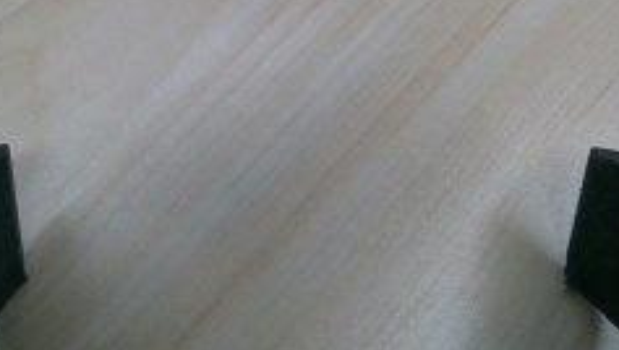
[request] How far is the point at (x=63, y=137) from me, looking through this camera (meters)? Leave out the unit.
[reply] 0.104
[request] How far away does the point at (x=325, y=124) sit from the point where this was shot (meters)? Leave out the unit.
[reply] 0.112
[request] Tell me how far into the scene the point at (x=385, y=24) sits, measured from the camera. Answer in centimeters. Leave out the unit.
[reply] 12.2
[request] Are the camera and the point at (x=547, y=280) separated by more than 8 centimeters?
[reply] yes
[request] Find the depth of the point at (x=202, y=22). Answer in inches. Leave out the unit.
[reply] 4.6
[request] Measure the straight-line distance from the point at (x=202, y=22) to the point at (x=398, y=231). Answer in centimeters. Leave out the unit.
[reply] 5.8
